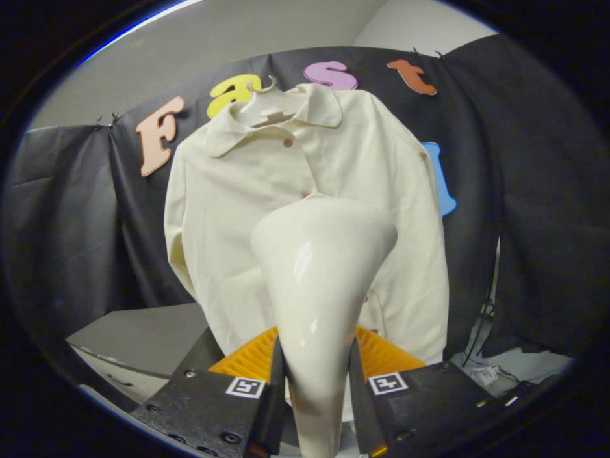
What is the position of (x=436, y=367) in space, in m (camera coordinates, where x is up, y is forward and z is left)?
(-0.067, 0.058, -0.055)

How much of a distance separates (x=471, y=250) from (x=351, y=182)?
0.628m

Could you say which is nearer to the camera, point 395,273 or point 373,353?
point 373,353

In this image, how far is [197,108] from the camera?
1.844ft

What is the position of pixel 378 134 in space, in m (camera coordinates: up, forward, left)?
(0.176, 0.298, -0.115)

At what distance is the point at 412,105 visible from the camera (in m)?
0.565

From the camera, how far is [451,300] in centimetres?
62.5

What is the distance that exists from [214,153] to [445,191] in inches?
27.34

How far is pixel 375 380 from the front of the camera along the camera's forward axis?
6.0 centimetres

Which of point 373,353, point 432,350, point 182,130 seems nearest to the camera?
point 373,353

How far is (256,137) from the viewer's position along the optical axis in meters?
0.289

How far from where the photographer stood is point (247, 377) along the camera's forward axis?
0.231 feet

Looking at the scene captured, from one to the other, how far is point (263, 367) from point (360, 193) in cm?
26.8

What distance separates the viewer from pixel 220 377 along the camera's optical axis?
0.062m

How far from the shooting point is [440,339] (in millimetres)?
238

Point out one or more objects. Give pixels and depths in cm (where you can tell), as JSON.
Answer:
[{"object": "hanger", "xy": [265, 108]}, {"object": "steamer", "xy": [319, 280], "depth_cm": 10.6}, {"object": "shirt", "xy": [270, 178], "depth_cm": 28.4}]

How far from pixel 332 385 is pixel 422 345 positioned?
0.808ft

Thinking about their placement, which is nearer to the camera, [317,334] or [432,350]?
[317,334]
